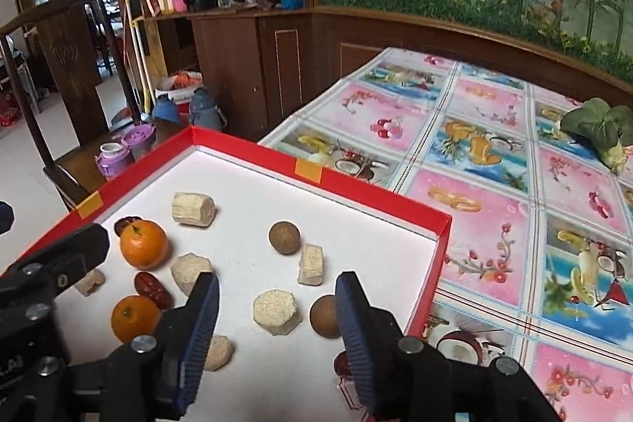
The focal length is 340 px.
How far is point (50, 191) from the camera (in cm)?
168.1
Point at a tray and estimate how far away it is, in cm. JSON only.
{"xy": [280, 383], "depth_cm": 16.7}
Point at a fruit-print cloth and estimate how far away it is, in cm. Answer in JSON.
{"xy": [546, 292], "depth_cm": 18.9}
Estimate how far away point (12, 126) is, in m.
2.65
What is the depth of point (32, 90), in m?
2.73
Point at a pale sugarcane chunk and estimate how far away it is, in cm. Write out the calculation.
Position in the image: (192, 208)
Opposite edges: (171, 205), (215, 212)
Size in pixels = √((215 - 171)² + (212 - 205)²) = 45 px
Physical size ≈ 3.4 cm
Distance = focal length × physical size / size in pixels = 340 × 3.4 / 45 = 25.7 cm
